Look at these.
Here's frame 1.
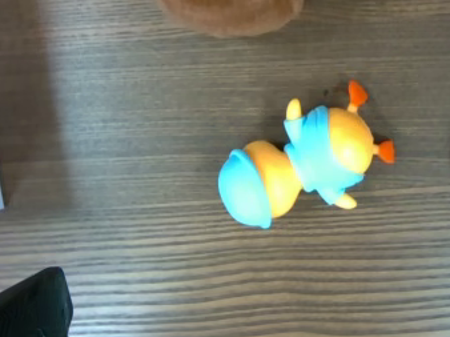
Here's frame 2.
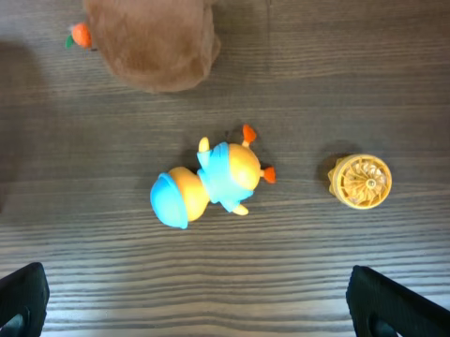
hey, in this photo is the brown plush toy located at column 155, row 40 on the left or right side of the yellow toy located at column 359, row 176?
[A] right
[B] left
[B]

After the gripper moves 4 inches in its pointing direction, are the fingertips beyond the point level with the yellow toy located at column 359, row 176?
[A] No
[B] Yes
[A]

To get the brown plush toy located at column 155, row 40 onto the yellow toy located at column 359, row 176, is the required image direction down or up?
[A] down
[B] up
[A]

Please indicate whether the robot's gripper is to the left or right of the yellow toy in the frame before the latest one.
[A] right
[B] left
[B]

